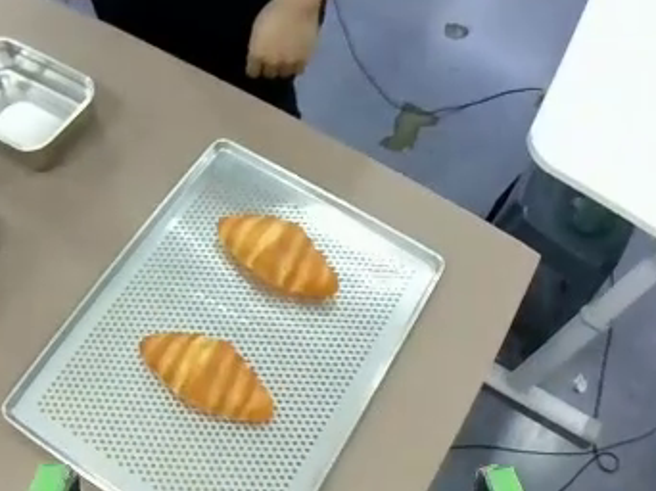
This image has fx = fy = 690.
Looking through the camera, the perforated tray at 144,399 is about 0.664 metres away.
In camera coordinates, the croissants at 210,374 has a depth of 0.640 metres.
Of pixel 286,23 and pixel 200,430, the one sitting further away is pixel 286,23.
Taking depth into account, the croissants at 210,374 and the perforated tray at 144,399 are 0.081 metres apart.
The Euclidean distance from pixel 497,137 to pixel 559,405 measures 0.844 metres.
